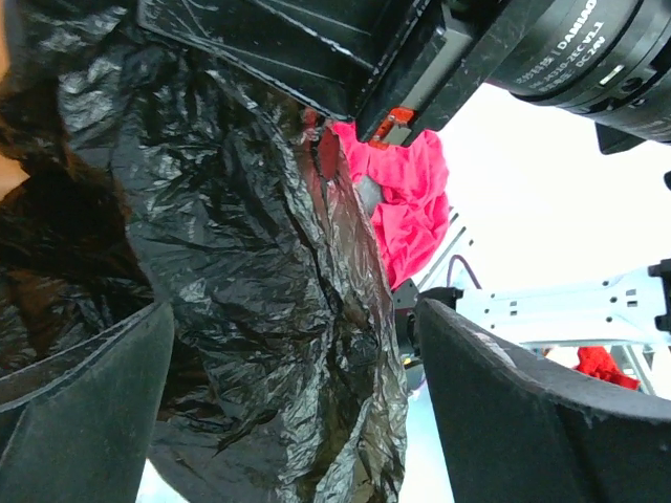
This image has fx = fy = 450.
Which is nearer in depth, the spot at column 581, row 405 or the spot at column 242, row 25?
spot at column 581, row 405
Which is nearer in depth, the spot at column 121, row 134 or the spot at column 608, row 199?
spot at column 121, row 134
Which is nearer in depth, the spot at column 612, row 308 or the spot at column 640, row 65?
spot at column 640, row 65
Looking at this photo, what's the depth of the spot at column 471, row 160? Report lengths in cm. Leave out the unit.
78.5
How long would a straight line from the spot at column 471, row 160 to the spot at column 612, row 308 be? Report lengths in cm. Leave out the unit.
41.5
